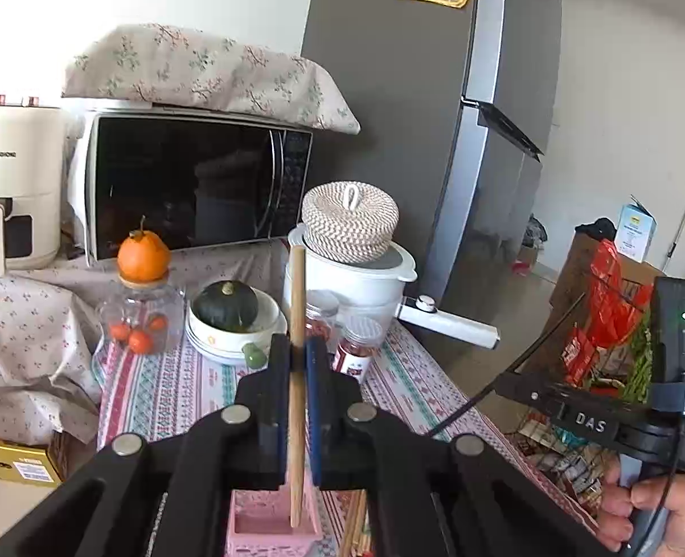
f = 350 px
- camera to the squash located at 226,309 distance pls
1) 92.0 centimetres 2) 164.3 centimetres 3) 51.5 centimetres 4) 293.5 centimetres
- 3
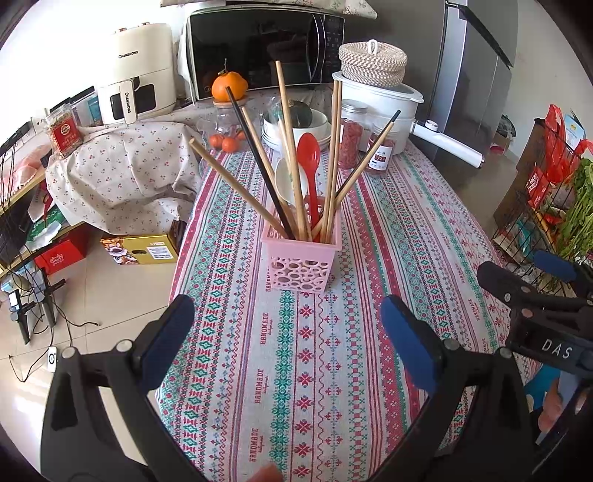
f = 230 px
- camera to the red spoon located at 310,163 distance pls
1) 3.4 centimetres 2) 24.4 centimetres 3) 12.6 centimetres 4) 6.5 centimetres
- 2
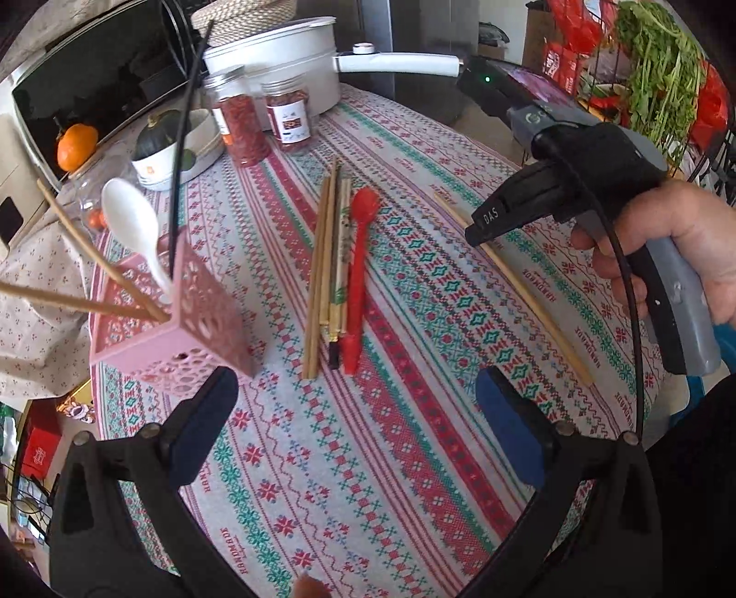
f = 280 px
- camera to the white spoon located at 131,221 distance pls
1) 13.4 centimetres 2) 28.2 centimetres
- 1
